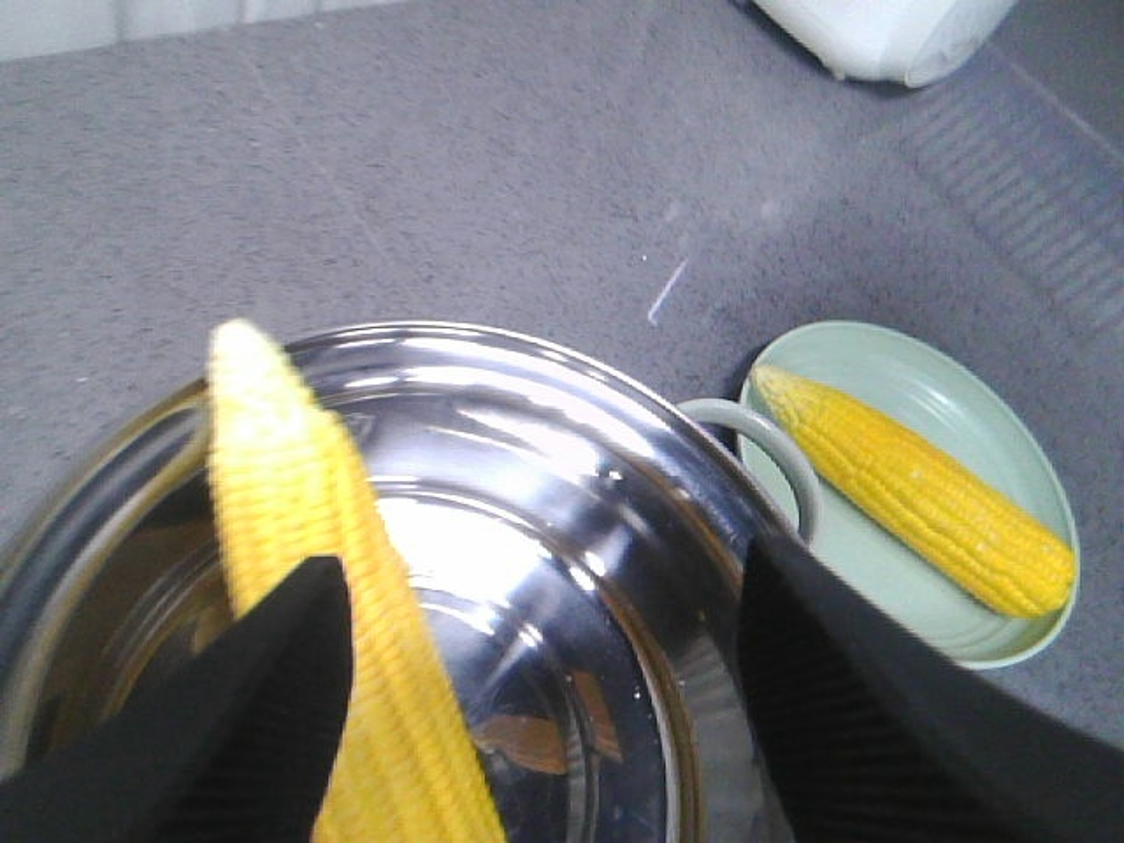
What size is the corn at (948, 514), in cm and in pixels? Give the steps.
True size ≈ 18.8 cm
Opposite edges: (753, 368), (1064, 601)
Apparent size = √((1064 - 753)² + (601 - 368)²) = 389 px
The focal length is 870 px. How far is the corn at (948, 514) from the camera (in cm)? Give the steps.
Depth = focal length × true size / apparent size = 870 × 18.8 / 389 = 42.0 cm
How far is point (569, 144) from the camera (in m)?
0.56
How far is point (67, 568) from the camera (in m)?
0.21
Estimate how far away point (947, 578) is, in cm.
46.2
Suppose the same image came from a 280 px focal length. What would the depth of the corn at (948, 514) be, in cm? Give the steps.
Depth = focal length × true size / apparent size = 280 × 18.8 / 389 = 13.5 cm
